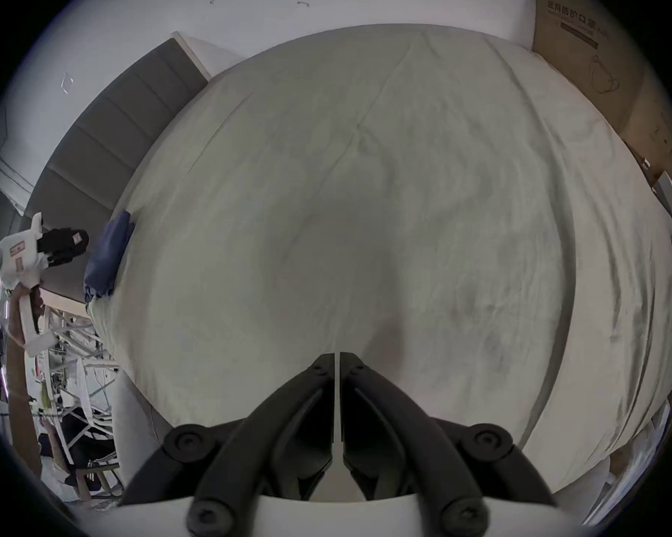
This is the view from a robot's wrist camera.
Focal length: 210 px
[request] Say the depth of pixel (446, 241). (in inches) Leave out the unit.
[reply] 5.2
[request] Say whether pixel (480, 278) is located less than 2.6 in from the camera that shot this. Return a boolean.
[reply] False
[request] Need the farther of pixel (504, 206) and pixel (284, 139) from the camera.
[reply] pixel (284, 139)
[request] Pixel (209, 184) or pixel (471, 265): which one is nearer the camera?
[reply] pixel (471, 265)
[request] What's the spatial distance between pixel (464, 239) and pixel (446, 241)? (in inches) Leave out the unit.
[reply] 0.5
